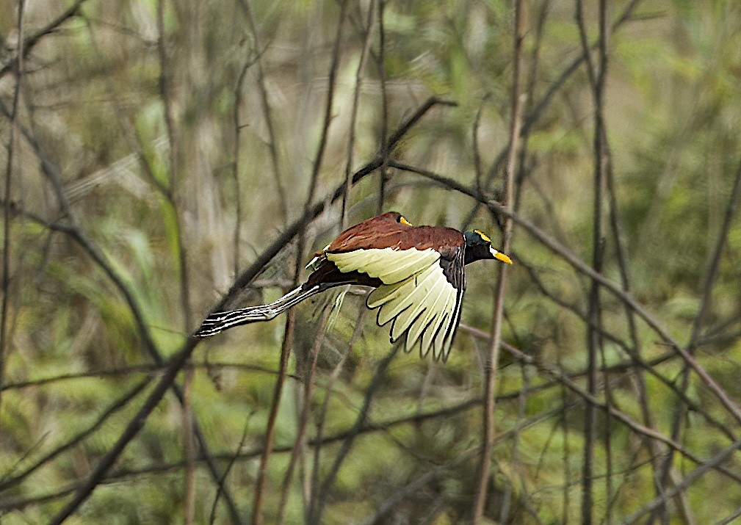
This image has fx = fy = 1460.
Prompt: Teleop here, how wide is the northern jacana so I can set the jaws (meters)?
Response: 0.13

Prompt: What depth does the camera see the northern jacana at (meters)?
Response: 1.39

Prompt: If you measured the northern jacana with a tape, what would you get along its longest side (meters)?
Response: 0.30

